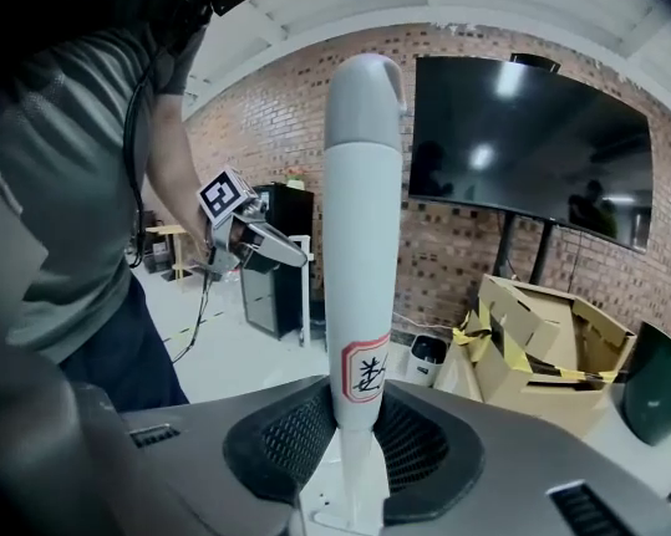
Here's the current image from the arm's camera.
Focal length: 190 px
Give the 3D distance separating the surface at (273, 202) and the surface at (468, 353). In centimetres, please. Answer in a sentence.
The segment joining the surface at (273, 202) and the surface at (468, 353) has a length of 122.8 centimetres.
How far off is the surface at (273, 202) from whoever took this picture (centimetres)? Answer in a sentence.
The z-distance from the camera to the surface at (273, 202) is 111.9 centimetres.
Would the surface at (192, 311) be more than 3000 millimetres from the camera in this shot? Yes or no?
no
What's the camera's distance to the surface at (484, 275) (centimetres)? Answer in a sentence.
Seen from the camera, the surface at (484, 275) lies at a depth of 47.8 centimetres.
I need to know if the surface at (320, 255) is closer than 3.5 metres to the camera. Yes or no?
yes
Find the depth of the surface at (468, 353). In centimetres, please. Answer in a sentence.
The camera is separated from the surface at (468, 353) by 45.7 centimetres.
